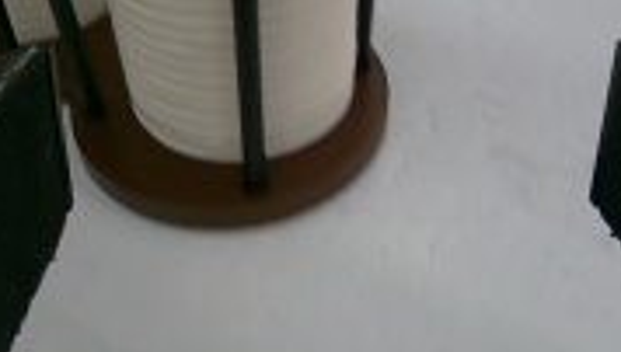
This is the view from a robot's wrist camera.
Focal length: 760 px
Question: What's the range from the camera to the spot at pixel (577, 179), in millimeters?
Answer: ~242 mm

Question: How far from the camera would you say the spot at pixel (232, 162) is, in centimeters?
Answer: ~23 cm

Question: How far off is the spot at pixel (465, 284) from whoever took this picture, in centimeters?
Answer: ~22 cm

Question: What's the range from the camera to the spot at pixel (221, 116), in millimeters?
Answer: ~219 mm

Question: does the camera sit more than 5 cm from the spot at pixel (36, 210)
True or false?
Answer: true

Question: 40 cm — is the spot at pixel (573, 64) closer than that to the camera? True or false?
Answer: true

